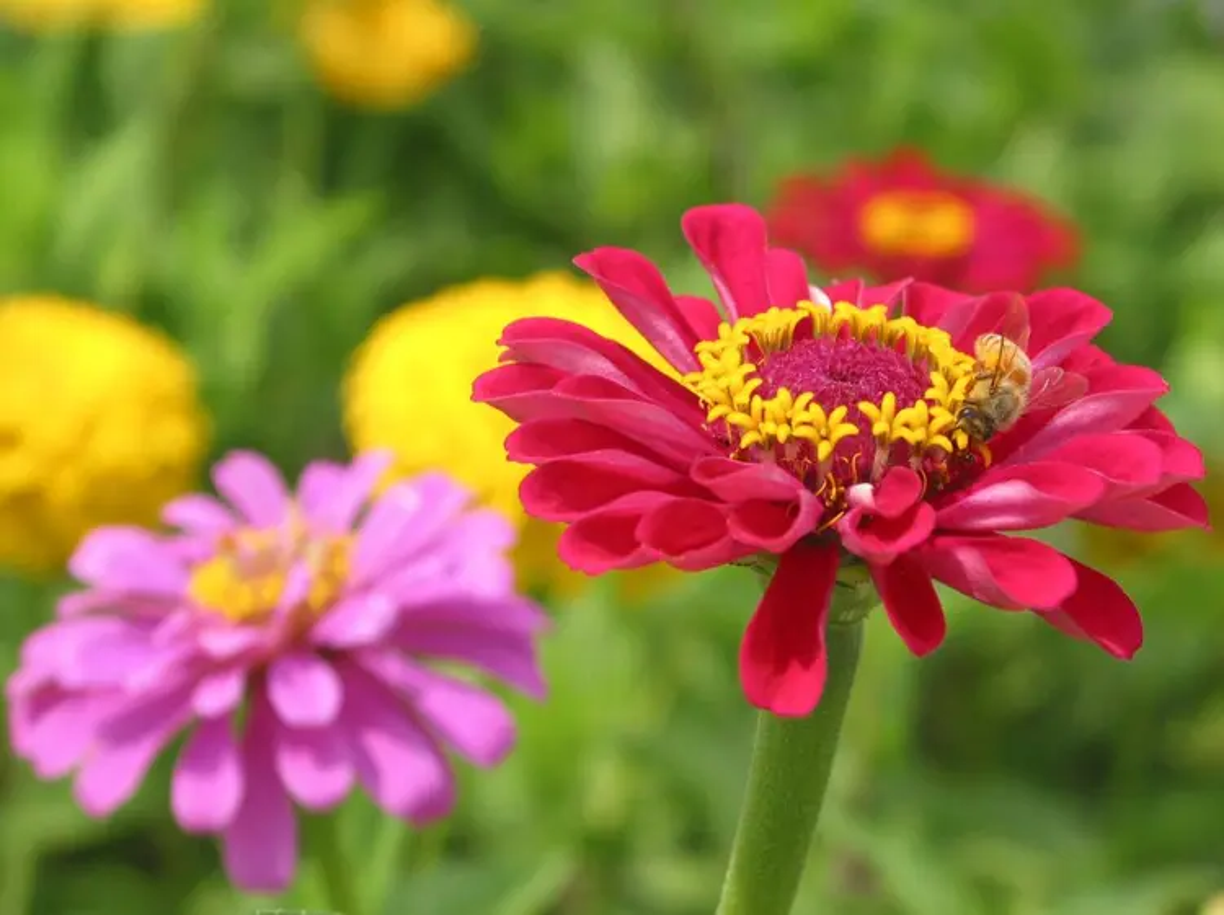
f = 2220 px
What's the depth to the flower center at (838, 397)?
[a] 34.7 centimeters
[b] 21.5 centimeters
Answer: [b] 21.5 centimeters
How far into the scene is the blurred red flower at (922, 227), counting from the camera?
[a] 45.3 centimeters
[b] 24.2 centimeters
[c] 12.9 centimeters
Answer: [a] 45.3 centimeters
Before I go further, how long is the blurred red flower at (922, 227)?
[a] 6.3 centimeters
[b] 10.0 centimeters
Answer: [a] 6.3 centimeters
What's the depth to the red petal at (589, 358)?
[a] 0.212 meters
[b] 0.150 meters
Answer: [a] 0.212 meters
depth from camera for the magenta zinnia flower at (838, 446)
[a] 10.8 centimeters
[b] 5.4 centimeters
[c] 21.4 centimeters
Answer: [c] 21.4 centimeters
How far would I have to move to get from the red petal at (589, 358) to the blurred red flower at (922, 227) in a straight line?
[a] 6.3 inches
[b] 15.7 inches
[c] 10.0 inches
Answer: [c] 10.0 inches
